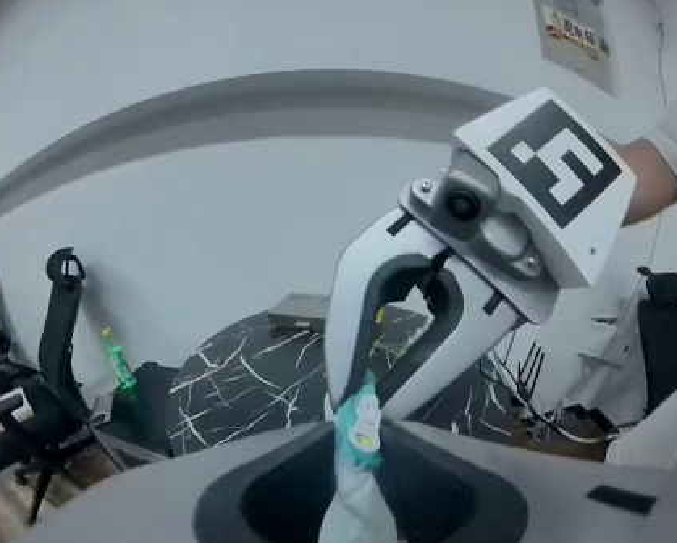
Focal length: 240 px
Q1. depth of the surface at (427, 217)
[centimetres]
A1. 12.4

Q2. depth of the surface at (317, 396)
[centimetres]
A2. 45.0

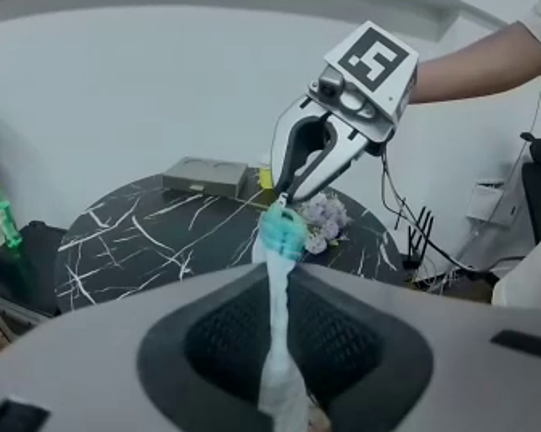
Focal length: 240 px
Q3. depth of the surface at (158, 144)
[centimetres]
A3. 84.3

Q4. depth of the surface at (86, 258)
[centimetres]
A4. 43.8

